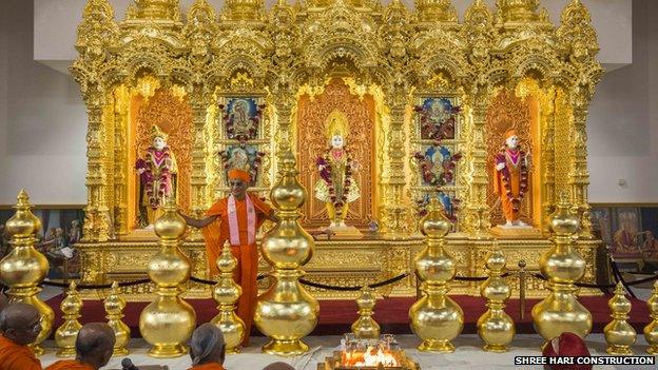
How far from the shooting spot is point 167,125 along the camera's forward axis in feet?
38.9

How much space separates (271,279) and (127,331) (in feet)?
17.5

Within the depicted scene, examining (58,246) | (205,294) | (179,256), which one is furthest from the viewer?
(58,246)

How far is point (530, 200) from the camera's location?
12117 millimetres

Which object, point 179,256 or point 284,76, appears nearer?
point 179,256

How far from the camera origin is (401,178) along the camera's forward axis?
11.3m

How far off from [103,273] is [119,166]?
6.01 feet

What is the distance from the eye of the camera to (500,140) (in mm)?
12172

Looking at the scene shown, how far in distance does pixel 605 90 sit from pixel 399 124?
534cm

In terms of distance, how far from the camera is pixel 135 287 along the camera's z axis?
10781 millimetres

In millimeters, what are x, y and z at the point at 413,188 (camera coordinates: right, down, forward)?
(1401, 52, 11625)

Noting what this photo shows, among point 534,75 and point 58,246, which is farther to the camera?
point 58,246

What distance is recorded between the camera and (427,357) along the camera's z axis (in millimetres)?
5527

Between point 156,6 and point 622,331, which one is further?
point 156,6

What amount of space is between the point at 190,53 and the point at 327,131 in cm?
259

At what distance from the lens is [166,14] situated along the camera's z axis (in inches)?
448

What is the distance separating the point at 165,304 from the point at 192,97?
655 centimetres

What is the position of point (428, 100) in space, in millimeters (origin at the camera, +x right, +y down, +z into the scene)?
(1635, -1384, 11562)

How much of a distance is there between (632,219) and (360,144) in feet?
19.6

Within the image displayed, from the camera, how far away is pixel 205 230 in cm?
733

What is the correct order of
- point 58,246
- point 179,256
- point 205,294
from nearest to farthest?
point 179,256 < point 205,294 < point 58,246

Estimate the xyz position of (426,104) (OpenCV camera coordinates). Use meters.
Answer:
(1.60, -1.32, 11.59)

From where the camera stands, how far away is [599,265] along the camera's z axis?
1171 cm
